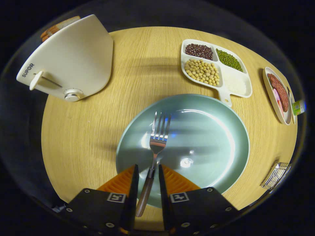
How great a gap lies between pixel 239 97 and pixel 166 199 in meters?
0.230

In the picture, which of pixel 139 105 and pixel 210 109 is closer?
pixel 210 109

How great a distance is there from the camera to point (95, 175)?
6.28 inches

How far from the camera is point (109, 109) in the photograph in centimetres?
18.3

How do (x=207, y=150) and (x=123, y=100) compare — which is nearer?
(x=207, y=150)

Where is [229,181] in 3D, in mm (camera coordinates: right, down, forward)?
(132, 124, 124)

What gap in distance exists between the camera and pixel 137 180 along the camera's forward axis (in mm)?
106

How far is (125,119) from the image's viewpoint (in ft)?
0.581

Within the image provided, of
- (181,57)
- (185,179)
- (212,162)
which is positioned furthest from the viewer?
(181,57)

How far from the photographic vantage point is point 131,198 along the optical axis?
0.210ft

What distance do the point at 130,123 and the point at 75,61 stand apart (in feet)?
0.408

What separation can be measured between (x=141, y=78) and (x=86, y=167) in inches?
9.25

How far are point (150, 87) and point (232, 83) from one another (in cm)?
16.5

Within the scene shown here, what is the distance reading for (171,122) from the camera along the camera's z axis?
162mm

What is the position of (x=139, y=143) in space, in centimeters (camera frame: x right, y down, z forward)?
(-2.8, 4.5, 15.6)

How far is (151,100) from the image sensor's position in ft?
0.592

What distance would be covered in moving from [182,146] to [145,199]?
106mm

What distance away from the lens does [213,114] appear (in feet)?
0.506

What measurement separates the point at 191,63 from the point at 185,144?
169 millimetres

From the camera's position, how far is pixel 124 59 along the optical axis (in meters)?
0.206

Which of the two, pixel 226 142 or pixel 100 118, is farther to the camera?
pixel 100 118

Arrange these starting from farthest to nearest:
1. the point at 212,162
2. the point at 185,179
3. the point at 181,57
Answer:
the point at 181,57 > the point at 212,162 > the point at 185,179

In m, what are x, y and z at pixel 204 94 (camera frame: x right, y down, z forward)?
(0.085, -0.049, 0.177)
